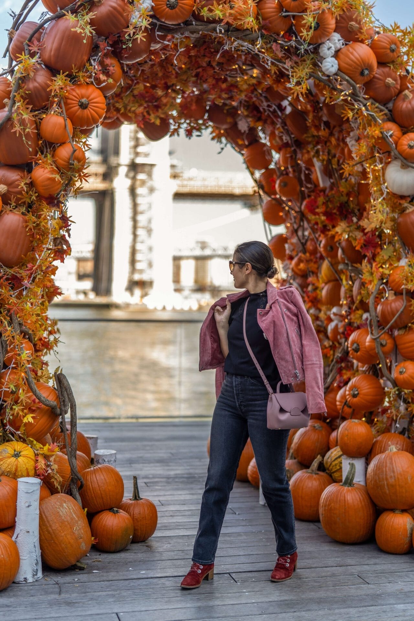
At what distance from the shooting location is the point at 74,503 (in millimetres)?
2742

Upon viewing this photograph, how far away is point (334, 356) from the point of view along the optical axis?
414 centimetres

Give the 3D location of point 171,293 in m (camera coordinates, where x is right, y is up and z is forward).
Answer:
(-2.23, 1.10, 42.91)

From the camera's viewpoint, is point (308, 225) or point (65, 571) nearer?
point (65, 571)

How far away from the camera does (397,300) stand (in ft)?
10.6

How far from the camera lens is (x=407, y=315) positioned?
322 cm

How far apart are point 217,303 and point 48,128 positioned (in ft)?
3.17

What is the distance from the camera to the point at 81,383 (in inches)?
710

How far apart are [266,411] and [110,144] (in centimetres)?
4443

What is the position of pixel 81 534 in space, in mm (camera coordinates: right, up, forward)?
(-498, -890, 2686)

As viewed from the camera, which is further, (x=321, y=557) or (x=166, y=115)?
(x=166, y=115)

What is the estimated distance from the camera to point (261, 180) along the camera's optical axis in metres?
4.62

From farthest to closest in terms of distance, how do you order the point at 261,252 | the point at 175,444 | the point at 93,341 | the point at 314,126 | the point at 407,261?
the point at 93,341 > the point at 175,444 > the point at 314,126 > the point at 407,261 > the point at 261,252

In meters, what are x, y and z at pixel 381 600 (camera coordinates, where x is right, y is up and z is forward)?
(0.64, -1.06, 2.47)

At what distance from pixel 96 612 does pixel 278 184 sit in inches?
114

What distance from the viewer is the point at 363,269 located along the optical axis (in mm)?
3479

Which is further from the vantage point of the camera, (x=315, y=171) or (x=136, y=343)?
(x=136, y=343)

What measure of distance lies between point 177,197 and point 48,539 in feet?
125

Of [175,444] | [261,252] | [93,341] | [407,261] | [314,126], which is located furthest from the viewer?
[93,341]

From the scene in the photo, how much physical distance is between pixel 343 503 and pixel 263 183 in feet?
7.70

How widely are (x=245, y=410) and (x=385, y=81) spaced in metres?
1.76

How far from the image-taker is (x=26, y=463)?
2.67 m

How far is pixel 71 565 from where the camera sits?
8.83 ft
